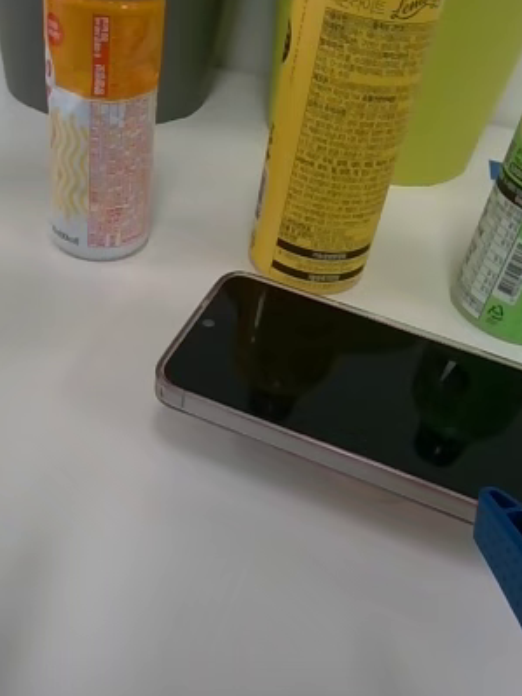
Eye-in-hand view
[request] From where this photo was taken, how far away is the point at (68, 318)?
A. 61.2 centimeters
B. 15.9 centimeters
C. 31.2 centimeters
[reply] C
[request] hey which is further back, the dark phone near (391, 409) or the point at (25, 595)
A. the point at (25, 595)
B. the dark phone near (391, 409)
[reply] B
[request] Please report the distance between the lens and the yellow bottle near (348, 63).
A. 27.8 centimeters
B. 59.2 centimeters
C. 125.9 centimeters
[reply] A
